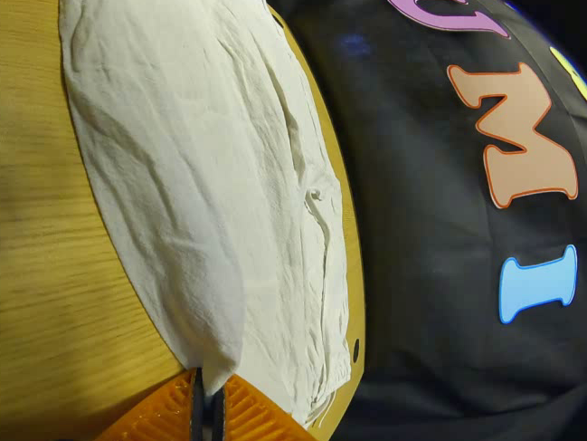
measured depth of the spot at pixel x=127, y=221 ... 11 centimeters.
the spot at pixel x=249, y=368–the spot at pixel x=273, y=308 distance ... 5 centimeters.
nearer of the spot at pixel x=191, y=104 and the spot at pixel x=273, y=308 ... The spot at pixel x=191, y=104.
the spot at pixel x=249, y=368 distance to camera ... 16 centimeters.
